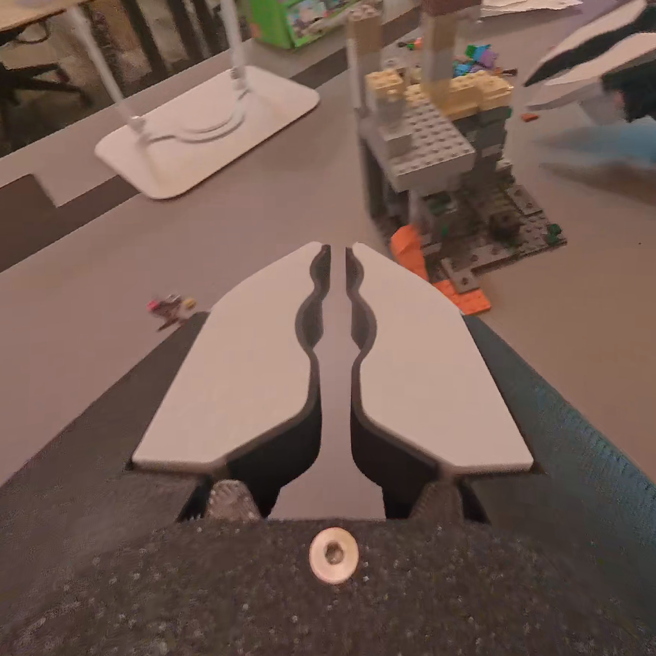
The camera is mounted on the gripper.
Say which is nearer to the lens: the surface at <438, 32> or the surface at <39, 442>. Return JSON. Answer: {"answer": "surface at <438, 32>"}
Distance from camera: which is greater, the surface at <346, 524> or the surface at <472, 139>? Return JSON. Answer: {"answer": "surface at <472, 139>"}
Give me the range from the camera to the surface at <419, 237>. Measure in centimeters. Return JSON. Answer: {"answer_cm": 26.9}
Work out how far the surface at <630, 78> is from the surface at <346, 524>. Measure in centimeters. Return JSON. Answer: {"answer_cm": 35.0}
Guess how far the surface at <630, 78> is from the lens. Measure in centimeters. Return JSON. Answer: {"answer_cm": 25.4}
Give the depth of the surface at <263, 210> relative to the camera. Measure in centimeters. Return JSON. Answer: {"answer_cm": 35.8}
